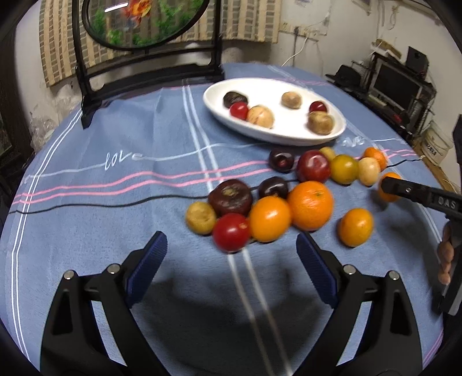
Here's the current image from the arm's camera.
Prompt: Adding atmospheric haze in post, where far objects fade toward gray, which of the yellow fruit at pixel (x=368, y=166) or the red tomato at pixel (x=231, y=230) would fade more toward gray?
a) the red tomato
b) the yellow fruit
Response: b

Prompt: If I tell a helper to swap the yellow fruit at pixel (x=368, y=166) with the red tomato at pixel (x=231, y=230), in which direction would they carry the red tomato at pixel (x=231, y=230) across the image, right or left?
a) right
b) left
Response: a

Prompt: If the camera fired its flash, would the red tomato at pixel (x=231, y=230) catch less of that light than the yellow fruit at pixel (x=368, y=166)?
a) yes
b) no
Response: b

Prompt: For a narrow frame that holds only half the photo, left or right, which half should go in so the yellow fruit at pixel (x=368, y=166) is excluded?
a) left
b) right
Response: a

